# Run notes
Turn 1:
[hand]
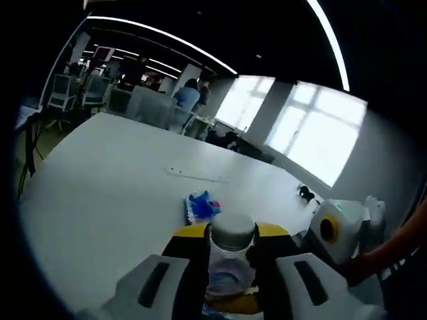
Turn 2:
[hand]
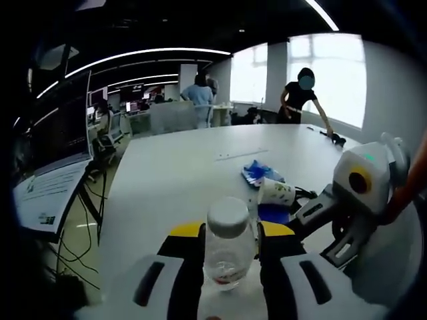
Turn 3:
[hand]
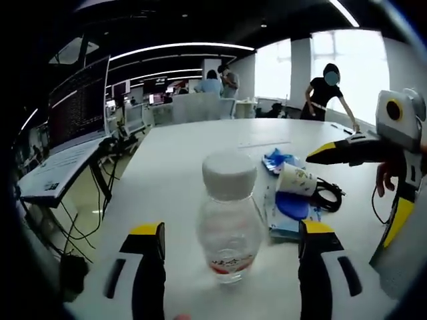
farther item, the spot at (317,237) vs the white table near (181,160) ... The white table near (181,160)
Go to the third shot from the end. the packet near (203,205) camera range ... 0.34 meters
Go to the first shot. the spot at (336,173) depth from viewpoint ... 1.81 meters
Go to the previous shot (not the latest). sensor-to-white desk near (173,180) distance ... 0.44 meters
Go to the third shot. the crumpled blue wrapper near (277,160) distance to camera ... 0.41 meters
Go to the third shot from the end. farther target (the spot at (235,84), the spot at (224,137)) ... The spot at (235,84)
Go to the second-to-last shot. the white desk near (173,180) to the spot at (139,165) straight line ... 0.23 meters
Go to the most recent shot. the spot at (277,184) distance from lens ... 0.31 meters
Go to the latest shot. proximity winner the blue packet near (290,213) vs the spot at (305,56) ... The blue packet near (290,213)
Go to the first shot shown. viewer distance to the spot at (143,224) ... 0.23 meters
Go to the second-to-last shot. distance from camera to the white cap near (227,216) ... 0.10 meters
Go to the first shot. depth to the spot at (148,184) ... 0.35 meters
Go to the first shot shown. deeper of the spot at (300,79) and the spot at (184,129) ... The spot at (300,79)
